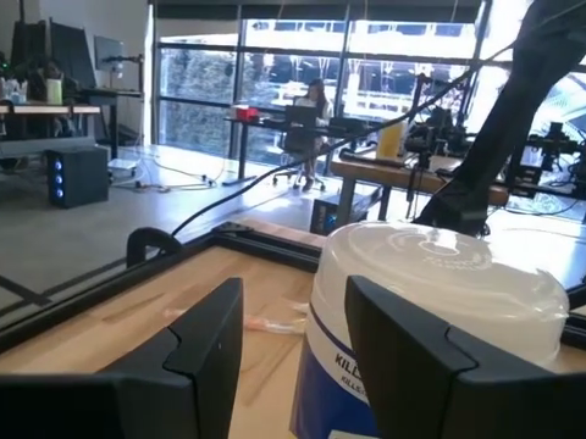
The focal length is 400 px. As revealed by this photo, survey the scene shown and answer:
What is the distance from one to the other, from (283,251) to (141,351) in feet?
2.075

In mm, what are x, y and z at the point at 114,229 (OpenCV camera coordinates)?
(-1409, 81, 3003)

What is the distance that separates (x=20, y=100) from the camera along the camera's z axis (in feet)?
9.622

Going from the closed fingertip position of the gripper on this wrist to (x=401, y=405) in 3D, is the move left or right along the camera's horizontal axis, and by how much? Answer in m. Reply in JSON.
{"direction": "right", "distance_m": 0.019}

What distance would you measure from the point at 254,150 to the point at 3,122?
2.610 meters

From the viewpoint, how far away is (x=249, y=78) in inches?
188.18

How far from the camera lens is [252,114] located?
13.765 feet

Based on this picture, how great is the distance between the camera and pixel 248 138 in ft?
15.713

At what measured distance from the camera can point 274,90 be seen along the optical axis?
4683 millimetres

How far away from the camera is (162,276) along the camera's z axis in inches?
22.89

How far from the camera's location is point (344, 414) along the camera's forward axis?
0.550 ft

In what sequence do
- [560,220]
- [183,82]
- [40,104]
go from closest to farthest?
[40,104]
[560,220]
[183,82]

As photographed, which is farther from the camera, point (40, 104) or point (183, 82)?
point (183, 82)

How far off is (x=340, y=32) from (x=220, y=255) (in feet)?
13.713

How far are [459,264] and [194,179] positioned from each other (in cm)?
461.4

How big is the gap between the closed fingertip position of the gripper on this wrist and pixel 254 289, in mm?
484

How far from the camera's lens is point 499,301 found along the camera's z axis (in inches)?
5.80

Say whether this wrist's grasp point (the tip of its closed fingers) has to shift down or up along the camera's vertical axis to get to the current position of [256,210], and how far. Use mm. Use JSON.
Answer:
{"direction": "up", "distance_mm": 106}

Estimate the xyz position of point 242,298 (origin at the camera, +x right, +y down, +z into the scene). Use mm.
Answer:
(-12, 19, 94)

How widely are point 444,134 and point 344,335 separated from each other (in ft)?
6.375

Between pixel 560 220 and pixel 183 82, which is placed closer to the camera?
pixel 560 220

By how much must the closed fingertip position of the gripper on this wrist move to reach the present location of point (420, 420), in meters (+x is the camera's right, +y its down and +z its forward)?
(0.021, 0.015, -0.040)

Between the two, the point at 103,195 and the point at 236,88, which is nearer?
the point at 103,195

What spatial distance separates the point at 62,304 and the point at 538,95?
0.617m

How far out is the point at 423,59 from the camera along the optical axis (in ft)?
13.195

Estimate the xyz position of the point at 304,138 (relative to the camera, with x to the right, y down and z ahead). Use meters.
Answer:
(0.103, -0.781, 3.830)

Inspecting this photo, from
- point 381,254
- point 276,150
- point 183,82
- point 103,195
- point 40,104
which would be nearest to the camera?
point 381,254
